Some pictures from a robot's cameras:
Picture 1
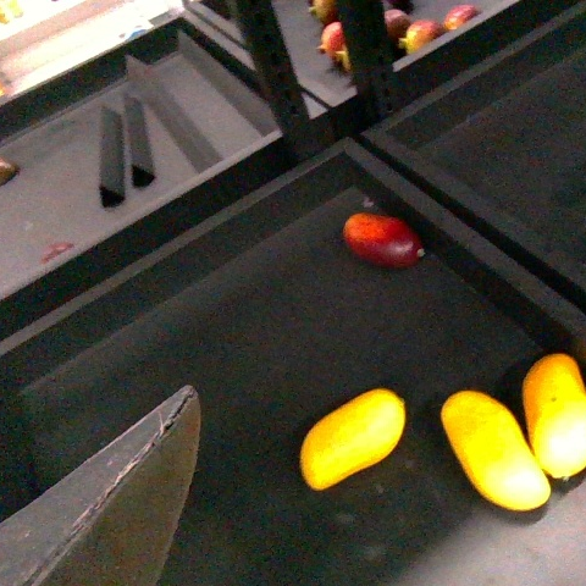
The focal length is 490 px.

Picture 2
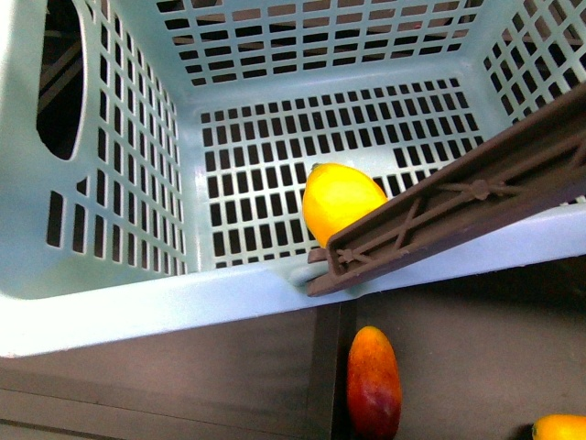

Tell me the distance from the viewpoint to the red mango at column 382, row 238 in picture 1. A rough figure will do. Approximately 634 mm
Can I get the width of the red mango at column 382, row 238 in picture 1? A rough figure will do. Approximately 66 mm
